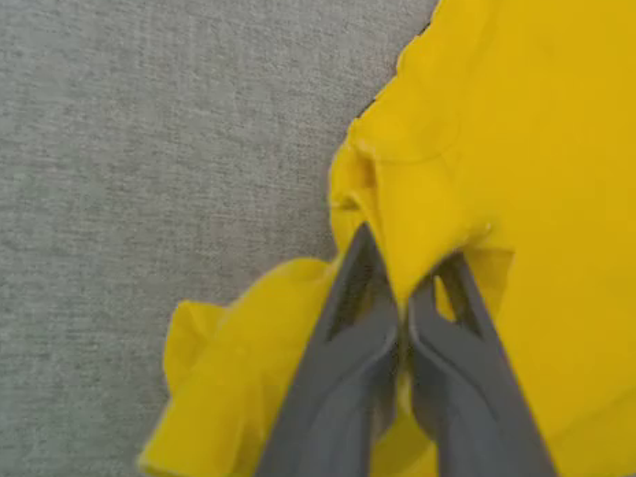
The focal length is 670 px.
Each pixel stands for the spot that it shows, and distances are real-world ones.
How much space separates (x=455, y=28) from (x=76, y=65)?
12.0cm

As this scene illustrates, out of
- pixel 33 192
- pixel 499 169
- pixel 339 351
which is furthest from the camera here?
pixel 499 169

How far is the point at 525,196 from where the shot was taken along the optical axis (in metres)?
0.222

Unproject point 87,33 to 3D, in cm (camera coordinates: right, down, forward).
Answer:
(-5.5, -4.9, 16.5)

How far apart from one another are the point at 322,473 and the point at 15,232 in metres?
0.109

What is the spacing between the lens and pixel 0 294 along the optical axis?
15.0 cm

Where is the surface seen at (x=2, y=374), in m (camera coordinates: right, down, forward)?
(-0.061, 0.026, 0.149)

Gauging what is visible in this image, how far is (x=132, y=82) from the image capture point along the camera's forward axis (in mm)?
168

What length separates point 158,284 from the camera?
6.44 inches

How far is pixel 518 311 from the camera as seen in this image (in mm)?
208

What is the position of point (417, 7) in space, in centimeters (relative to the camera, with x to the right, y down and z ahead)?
(3.2, -7.7, 21.6)

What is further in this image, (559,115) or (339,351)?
(559,115)

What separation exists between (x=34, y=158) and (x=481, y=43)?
0.145 metres

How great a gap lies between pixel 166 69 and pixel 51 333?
0.217ft

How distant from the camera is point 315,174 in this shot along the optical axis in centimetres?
18.6

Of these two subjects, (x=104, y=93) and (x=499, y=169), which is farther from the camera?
(x=499, y=169)

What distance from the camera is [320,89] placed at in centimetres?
19.1

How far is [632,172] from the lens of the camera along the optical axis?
24.6cm

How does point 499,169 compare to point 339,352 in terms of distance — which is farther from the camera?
point 499,169

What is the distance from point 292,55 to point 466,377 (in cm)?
13.6

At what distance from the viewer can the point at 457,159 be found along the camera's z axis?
212 mm

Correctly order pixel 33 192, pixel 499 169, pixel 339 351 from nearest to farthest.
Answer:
pixel 339 351, pixel 33 192, pixel 499 169
